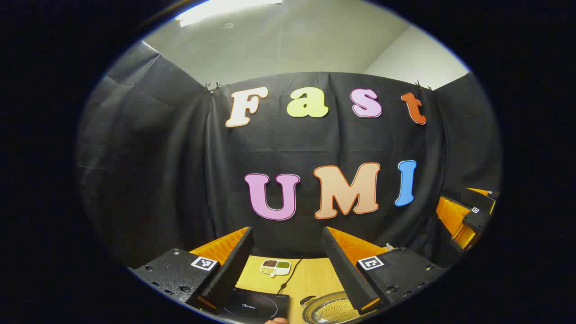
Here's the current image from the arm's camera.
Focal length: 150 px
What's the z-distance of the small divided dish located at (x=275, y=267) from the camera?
about 56.5 cm
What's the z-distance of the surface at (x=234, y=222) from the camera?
about 74.0 cm
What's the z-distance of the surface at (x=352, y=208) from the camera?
about 61.9 cm
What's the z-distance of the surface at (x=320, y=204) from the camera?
about 65.3 cm
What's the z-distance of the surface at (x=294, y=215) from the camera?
about 67.6 cm
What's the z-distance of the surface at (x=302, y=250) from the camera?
about 68.3 cm
